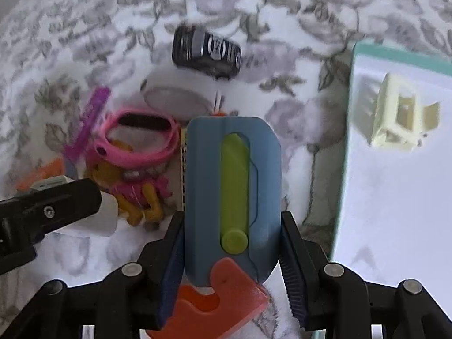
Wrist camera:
Judged by distance to the camera, the tray at pixel <444, 189> versus the blue cutter is farther.
Moving the blue cutter over to the tray at pixel <444, 189> requires a horizontal shift in the frame to the right.
